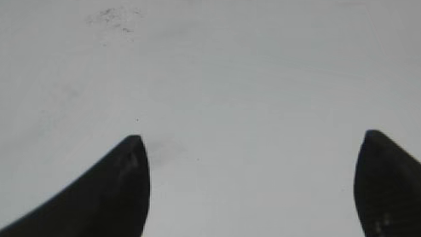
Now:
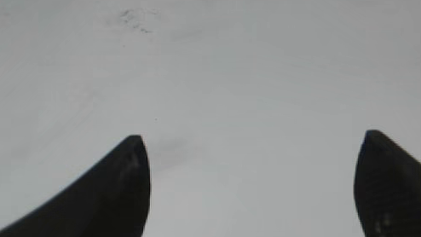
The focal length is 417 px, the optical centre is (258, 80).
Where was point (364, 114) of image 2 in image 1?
[347, 113]
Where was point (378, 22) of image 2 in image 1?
[361, 22]
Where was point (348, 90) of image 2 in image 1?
[331, 90]
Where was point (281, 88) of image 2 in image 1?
[265, 87]
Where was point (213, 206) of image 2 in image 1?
[196, 207]
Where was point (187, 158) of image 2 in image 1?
[169, 158]
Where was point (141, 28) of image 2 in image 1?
[122, 27]
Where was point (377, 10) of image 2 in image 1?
[359, 10]
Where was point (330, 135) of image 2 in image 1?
[313, 135]
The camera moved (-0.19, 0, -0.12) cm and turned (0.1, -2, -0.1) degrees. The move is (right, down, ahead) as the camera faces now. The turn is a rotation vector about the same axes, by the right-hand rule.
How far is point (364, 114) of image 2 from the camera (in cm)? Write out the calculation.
In image 1: (347, 113)
Lens distortion: small
Without the rotation = (347, 113) rotated by (-0.1, 2, 0.1) degrees = (362, 114)
Disparity in x = 362 − 364 = -2 px, too small to triangulate
Depth ≈ 38.9 cm
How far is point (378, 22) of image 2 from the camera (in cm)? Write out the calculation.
In image 1: (361, 22)
Lens distortion: small
Without the rotation = (361, 22) rotated by (-0.1, 2, 0.1) degrees = (377, 22)
Disparity in x = 377 − 378 = -1 px, too small to triangulate
Depth ≈ 45.9 cm
